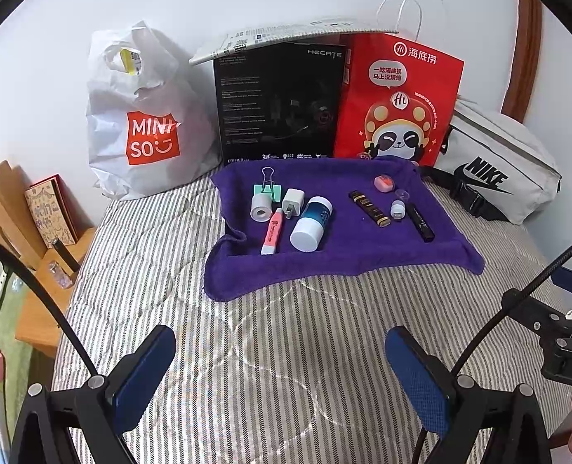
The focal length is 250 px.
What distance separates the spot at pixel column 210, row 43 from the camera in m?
About 0.304 meters.
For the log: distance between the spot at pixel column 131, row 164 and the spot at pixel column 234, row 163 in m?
About 0.171 meters.
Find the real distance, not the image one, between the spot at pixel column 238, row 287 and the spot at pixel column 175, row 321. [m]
About 0.083 meters.
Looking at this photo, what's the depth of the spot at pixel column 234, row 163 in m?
About 0.407 meters.
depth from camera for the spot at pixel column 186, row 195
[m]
About 0.409 meters.
